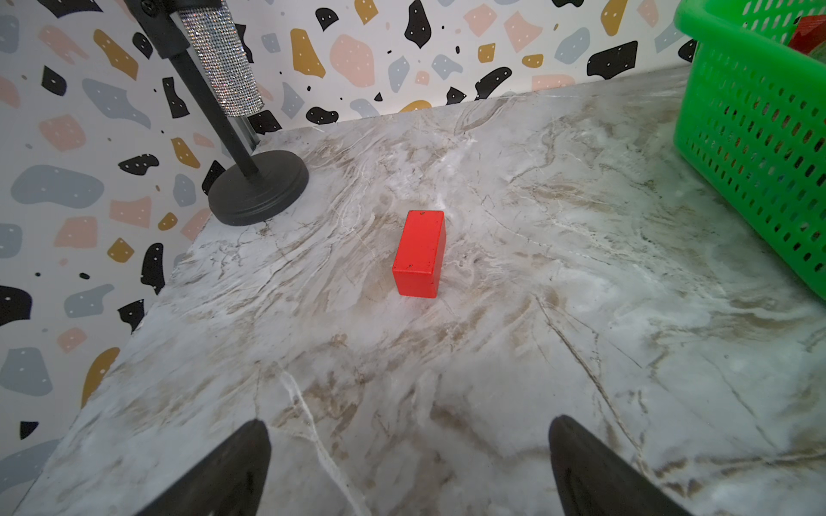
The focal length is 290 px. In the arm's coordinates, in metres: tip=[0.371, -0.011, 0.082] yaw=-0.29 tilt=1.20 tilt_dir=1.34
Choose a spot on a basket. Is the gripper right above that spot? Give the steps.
Basket: at (750, 135)
Where the gripper would land: (429, 471)
Gap right in the image ≈ 0.212 m
Gap up in the image ≈ 0.151 m
Image right, in the arm's axes = (cos(yaw), sin(yaw)) = (cos(-0.29), sin(-0.29)) = (0.958, -0.286)
Image up, in the arm's axes = (-sin(yaw), cos(yaw)) = (0.286, 0.958)
Move = gap right × image right + gap up × image up = 0.212 × (0.958, -0.286) + 0.151 × (0.286, 0.958) = (0.246, 0.084) m
New position = tip + move = (0.371, -0.011) + (0.246, 0.084) = (0.617, 0.073) m
Distance to move = √(0.246² + 0.084²) = 0.260 m
Lined up (within 0.02 m)? 0.260 ≥ 0.02, so no
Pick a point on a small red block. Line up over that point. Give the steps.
Small red block: at (417, 265)
Where the gripper would land: (429, 471)
Gap right in the image ≈ 0.000 m
Gap up in the image ≈ 0.104 m
Image right, in the arm's axes = (cos(yaw), sin(yaw)) = (cos(-0.29), sin(-0.29)) = (0.958, -0.286)
Image up, in the arm's axes = (-sin(yaw), cos(yaw)) = (0.286, 0.958)
Move = gap right × image right + gap up × image up = 0.000 × (0.958, -0.286) + 0.104 × (0.286, 0.958) = (0.030, 0.100) m
New position = tip + move = (0.371, -0.011) + (0.030, 0.100) = (0.401, 0.089) m
Distance to move = √(0.030² + 0.100²) = 0.104 m
Lined up before moving (within 0.02 m)? 0.104 ≥ 0.02, so no
